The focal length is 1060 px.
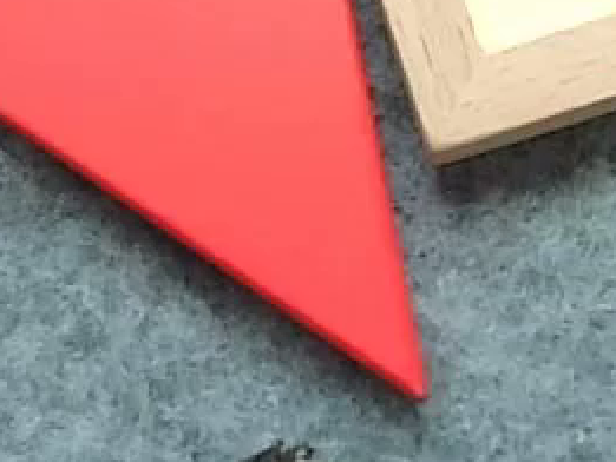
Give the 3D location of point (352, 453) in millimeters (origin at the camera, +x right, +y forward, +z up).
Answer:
(6, 132, -28)

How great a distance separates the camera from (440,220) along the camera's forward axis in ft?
0.445

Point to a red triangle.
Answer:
(180, 90)

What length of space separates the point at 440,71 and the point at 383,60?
0.012 m

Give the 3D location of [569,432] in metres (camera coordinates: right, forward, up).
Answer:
(0.032, 0.129, -0.025)

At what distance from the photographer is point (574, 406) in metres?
0.130

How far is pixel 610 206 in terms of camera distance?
0.133 metres

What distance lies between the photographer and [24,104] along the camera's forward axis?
5.29 inches

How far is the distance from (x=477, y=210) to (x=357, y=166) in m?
0.018

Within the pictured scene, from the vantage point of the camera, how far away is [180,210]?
130 mm

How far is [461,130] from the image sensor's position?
0.421 feet

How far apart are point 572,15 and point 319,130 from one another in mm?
35

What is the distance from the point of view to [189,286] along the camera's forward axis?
0.453ft

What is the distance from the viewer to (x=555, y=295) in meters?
0.132

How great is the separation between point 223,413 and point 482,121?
0.049m
